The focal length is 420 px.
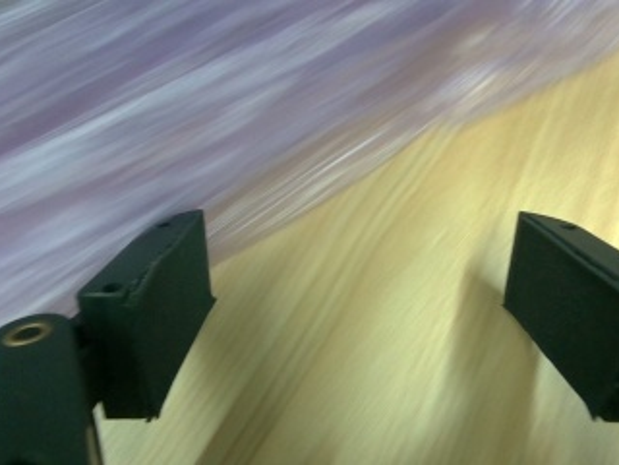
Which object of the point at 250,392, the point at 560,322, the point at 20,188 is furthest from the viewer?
the point at 20,188

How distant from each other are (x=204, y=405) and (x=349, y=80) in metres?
0.105

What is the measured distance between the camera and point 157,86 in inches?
5.39

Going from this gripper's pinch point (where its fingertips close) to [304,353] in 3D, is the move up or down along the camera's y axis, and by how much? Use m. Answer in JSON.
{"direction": "down", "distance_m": 0.021}

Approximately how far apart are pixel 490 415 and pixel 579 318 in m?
0.034

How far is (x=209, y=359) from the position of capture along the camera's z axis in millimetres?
98

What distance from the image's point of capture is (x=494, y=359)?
0.096 metres

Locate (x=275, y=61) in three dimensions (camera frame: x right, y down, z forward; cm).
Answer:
(-1.1, -5.8, 14.2)

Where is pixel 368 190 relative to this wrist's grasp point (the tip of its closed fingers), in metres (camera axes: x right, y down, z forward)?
(0.003, -0.019, 0.004)

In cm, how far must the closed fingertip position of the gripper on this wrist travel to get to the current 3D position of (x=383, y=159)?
3.1

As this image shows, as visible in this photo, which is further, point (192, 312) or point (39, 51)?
point (39, 51)

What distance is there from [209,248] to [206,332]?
2.2 centimetres

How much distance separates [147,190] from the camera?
11.9 centimetres

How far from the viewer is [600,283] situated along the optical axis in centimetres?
6.4

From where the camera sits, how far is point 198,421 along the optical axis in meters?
0.092

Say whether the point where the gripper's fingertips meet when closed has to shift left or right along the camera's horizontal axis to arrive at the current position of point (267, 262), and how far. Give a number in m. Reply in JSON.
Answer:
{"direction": "left", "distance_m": 0.024}

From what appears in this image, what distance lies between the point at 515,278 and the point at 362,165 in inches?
2.04

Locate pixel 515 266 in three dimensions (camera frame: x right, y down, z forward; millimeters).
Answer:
(44, 7, 87)

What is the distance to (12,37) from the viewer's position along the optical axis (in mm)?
149

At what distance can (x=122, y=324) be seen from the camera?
64mm

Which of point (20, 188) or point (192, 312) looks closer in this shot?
point (192, 312)

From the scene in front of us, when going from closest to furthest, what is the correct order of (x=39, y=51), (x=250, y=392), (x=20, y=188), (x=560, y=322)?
(x=560, y=322), (x=250, y=392), (x=20, y=188), (x=39, y=51)

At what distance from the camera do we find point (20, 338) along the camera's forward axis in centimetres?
6.2

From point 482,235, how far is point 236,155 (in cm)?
7.2

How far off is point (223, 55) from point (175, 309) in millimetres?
100

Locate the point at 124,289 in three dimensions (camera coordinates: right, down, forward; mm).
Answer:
(-28, 9, 65)

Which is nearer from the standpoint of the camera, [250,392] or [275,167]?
[250,392]
